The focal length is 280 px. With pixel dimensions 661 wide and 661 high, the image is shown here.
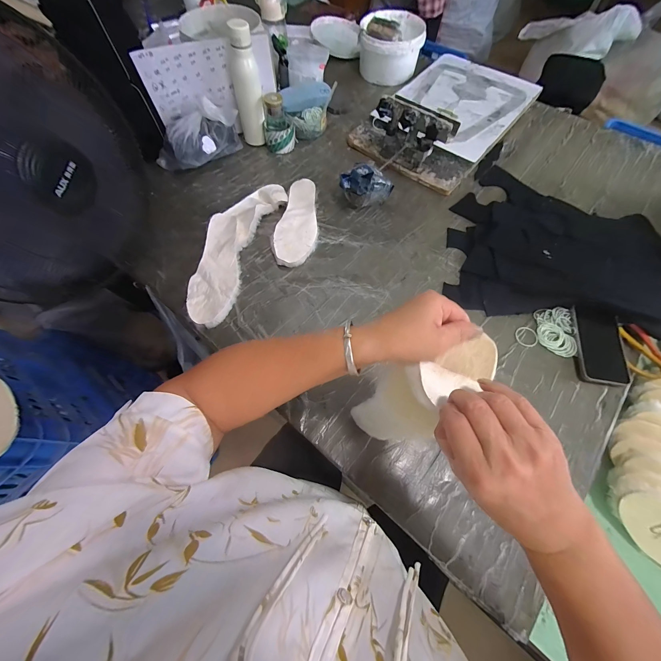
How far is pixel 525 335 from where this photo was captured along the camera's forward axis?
550 millimetres

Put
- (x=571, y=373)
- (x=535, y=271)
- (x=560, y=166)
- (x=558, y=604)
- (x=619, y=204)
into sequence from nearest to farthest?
(x=558, y=604) < (x=571, y=373) < (x=535, y=271) < (x=619, y=204) < (x=560, y=166)

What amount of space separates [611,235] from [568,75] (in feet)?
4.498

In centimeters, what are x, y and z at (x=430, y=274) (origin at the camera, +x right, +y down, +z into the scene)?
(22.0, -12.3, 62.0)

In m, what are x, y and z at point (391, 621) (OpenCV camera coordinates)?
(0.050, 0.240, 0.232)

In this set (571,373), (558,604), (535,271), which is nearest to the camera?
(558,604)

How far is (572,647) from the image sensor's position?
7.90 inches

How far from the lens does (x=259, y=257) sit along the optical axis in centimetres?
63.5

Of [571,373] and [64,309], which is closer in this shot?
[571,373]

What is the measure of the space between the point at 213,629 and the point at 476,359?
28.8cm

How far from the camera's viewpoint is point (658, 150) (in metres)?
0.785

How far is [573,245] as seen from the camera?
0.596 m

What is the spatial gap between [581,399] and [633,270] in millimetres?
307

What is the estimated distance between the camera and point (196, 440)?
25.8 cm

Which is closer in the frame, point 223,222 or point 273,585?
point 273,585

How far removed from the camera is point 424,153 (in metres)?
0.712

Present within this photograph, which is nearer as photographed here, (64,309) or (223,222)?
(223,222)

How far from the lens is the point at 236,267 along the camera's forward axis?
0.606 meters

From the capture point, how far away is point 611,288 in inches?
22.03

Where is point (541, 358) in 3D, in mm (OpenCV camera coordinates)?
(398, 52, 529)

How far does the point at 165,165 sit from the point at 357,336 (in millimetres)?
807

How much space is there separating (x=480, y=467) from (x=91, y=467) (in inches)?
11.08

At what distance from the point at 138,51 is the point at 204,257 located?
0.504 m
